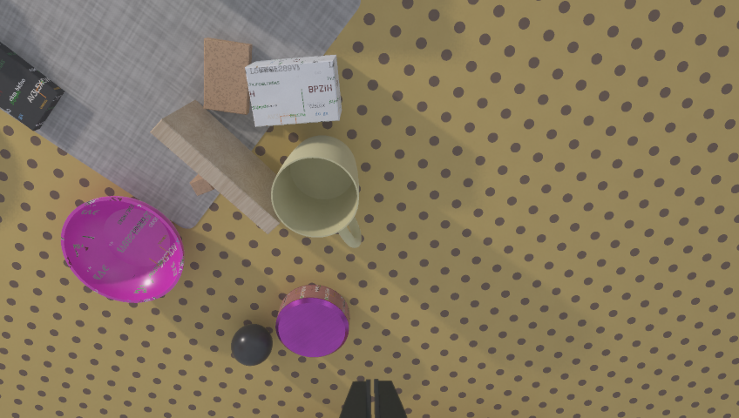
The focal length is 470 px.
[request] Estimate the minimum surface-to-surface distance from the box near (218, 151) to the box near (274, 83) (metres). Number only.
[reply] 0.039
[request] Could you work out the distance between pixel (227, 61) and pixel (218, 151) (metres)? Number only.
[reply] 0.088
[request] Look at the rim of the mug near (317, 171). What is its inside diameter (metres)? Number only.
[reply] 0.076
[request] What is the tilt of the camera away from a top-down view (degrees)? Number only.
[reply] 24
